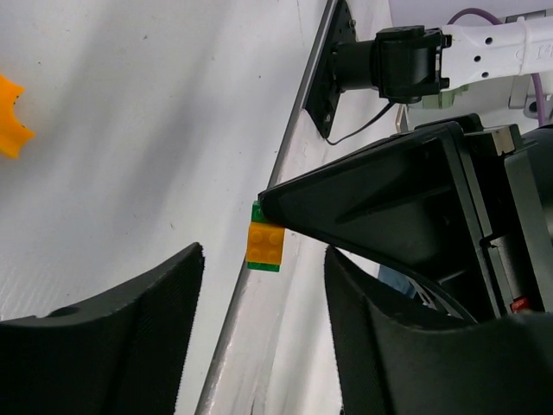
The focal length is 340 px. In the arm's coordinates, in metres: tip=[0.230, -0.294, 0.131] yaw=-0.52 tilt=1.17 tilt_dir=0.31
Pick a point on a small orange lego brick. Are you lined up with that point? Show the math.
Small orange lego brick: pixel (265, 237)
Spot straight below the gripper: (261, 249)
Error right in the picture ≈ 0.000 m
Error up in the picture ≈ 0.006 m
Picture right, in the arm's axes = (cos(yaw), sin(yaw)) = (cos(-0.52), sin(-0.52)) = (0.868, -0.497)
Picture up, in the arm's axes = (-sin(yaw), cos(yaw)) = (0.497, 0.868)
Move = error right * picture right + error up * picture up = 0.000 * (0.868, -0.497) + 0.006 * (0.497, 0.868) = (0.003, 0.005) m
New position = tip + move = (0.230, -0.294) + (0.003, 0.005) = (0.233, -0.289) m
Distance to move = sqrt(0.003^2 + 0.005^2) = 0.006 m
Lined up (within 0.02 m)? 0.006 < 0.02, so yes
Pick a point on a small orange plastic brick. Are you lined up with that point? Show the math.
Small orange plastic brick: pixel (14, 134)
Spot straight below the gripper: (261, 249)
Error right in the picture ≈ -0.047 m
Error up in the picture ≈ 0.052 m
Picture right, in the arm's axes = (cos(yaw), sin(yaw)) = (cos(-0.52), sin(-0.52)) = (0.868, -0.497)
Picture up, in the arm's axes = (-sin(yaw), cos(yaw)) = (0.497, 0.868)
Move = error right * picture right + error up * picture up = -0.047 * (0.868, -0.497) + 0.052 * (0.497, 0.868) = (-0.015, 0.068) m
New position = tip + move = (0.230, -0.294) + (-0.015, 0.068) = (0.215, -0.226) m
Distance to move = sqrt((-0.015)^2 + 0.068^2) = 0.070 m
Lined up (within 0.02 m)? 0.070 >= 0.02, so no
